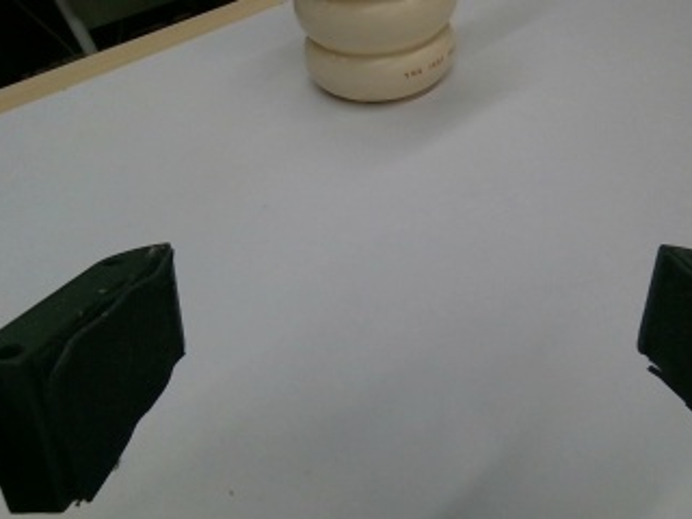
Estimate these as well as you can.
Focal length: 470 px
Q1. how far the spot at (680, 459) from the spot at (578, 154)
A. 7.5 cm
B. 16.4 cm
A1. B

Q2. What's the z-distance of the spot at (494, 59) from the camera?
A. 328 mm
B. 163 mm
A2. A

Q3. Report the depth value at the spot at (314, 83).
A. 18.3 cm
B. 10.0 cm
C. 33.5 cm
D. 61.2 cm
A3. C

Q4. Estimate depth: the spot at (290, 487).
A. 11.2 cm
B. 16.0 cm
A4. B

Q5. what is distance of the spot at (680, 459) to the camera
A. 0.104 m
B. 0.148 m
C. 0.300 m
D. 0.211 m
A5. B

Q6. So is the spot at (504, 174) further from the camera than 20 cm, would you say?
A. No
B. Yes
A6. B

